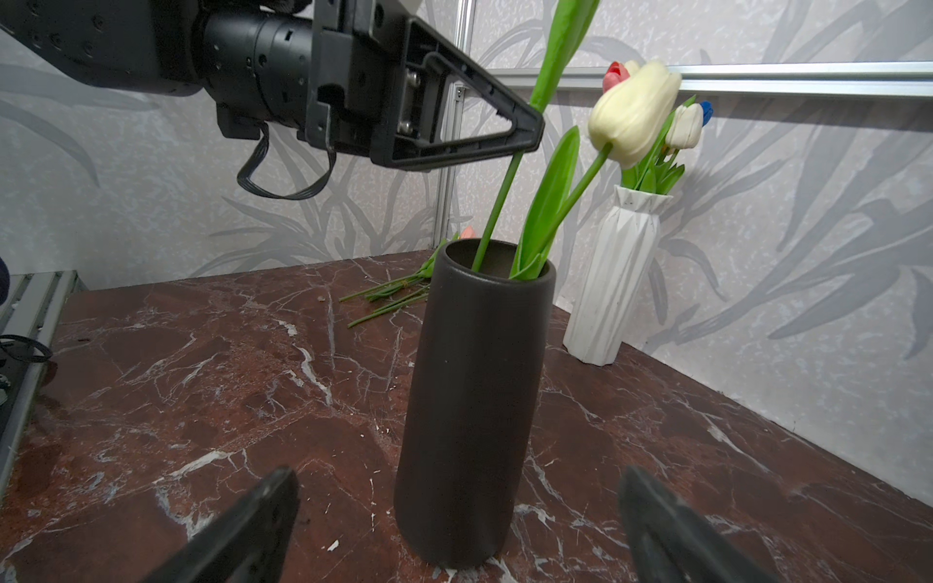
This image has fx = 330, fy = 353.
1. Reading the picture as a north-up map, is the white ribbed vase at column 613, row 282 further south than the black cylindrical vase at column 474, row 403?
no
2. If the gripper closed right now aiming at the white ribbed vase at column 613, row 282, on which side of the gripper, from the camera's view, would the white ribbed vase at column 613, row 282 be left behind, right or left?
right
3. If this photo were rotated 180 degrees, which would then sit nearer the bottom edge, the black cylindrical vase at column 474, row 403 or the white ribbed vase at column 613, row 282?
the white ribbed vase
4. From the camera's view, if the gripper moved a little rightward, would the space between it and the white ribbed vase at column 613, row 282 get smaller or larger?
smaller
